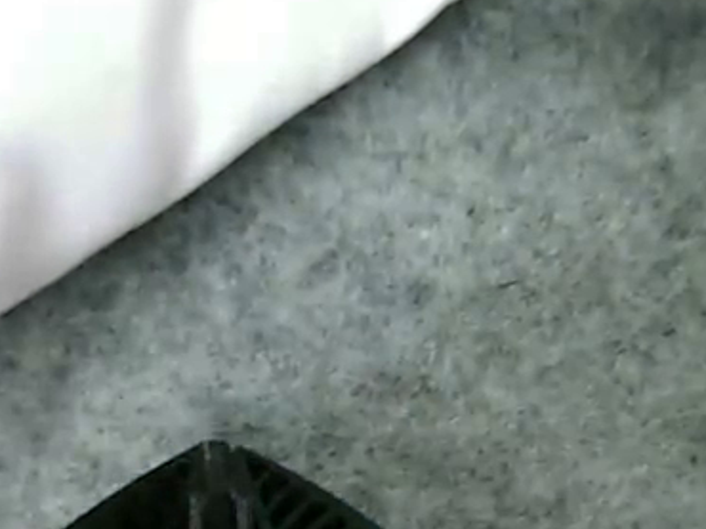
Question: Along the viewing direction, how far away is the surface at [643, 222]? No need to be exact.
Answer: About 13 centimeters

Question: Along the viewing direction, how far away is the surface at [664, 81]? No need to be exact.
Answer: About 12 centimeters

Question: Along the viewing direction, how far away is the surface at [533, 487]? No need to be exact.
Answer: About 13 centimeters

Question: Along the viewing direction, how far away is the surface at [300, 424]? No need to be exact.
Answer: About 12 centimeters

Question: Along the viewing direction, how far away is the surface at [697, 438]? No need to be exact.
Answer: About 13 centimeters

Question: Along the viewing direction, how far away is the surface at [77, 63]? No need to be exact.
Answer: About 8 centimeters

